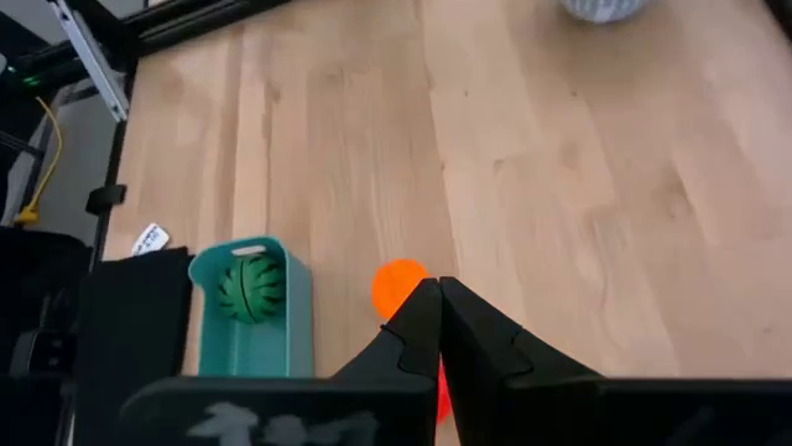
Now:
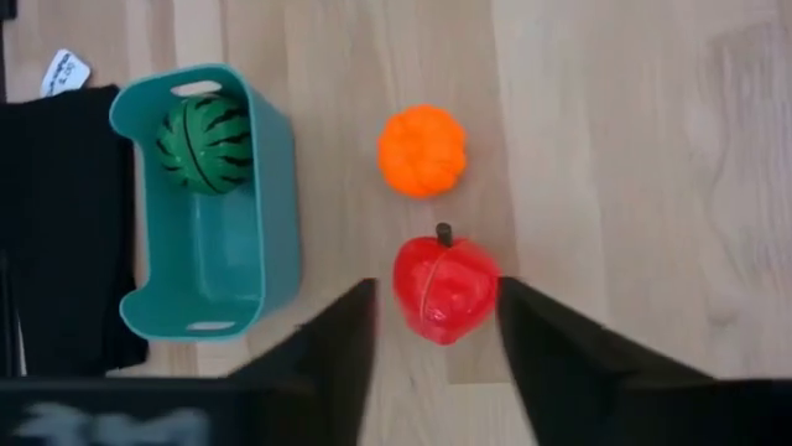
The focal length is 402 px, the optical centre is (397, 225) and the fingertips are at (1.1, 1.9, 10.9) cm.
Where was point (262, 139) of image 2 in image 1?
[292, 283]
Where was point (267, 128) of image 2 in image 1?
[296, 275]
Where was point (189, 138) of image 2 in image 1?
[243, 284]
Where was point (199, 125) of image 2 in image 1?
[251, 275]
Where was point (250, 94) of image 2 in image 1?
[287, 254]
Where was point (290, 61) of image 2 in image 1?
[312, 230]
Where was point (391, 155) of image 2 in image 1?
[380, 294]
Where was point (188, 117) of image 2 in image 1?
[244, 270]
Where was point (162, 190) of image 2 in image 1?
[216, 320]
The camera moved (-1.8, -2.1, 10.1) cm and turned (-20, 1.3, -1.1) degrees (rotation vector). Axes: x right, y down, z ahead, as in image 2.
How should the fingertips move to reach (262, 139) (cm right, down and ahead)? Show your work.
Match in image 1: (292, 283)
Lens distortion: small
With the camera's turn undone = (292, 283) rotated by (20, -1.3, 1.1) degrees = (281, 139)
Parallax in x = 281 − 262 = 19 px
Pixels from centre = 281 − 397 = -116 px
Depth = (focal length × move right − pixels from centre × move ahead) ÷ parallax = (402 × (-1.8) − (-116) × 10.1) ÷ 19 = (-723.6 − (-1171.6)) ÷ 19 = 448 ÷ 19 = 23.6 cm
Right of the camera = (x − centre x) × depth ÷ focal length = (262 − 397) × 23.6 ÷ 402 = -7.9 cm
Down from the camera = (y − centre y) × depth ÷ focal length = (139 − 225) × 23.6 ÷ 402 = -5.0 cm
From the fingertips = (right, down, depth) − fingertips = (-7.9, -5.0, 23.6) − (1.1, 1.9, 10.9) = (-9.0, -6.9, 12.7) cm
Is that point where the fingertips would close? no
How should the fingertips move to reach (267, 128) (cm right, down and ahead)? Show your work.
Match in image 1: (296, 275)
Lens distortion: small
With the camera's turn undone = (296, 275) rotated by (20, -1.3, 1.1) degrees = (285, 131)
Parallax in x = 285 − 267 = 18 px
Pixels from centre = 285 − 397 = -112 px
Depth = (focal length × move right − pixels from centre × move ahead) ÷ parallax = (402 × (-1.8) − (-112) × 10.1) ÷ 18 = (-723.6 − (-1131.2)) ÷ 18 = 407.6 ÷ 18 = 22.6 cm
Right of the camera = (x − centre x) × depth ÷ focal length = (267 − 397) × 22.6 ÷ 402 = -7.3 cm
Down from the camera = (y − centre y) × depth ÷ focal length = (128 − 225) × 22.6 ÷ 402 = -5.5 cm
From the fingertips = (right, down, depth) − fingertips = (-7.3, -5.5, 22.6) − (1.1, 1.9, 10.9) = (-8.4, -7.4, 11.7) cm
Is that point where the fingertips would close? no
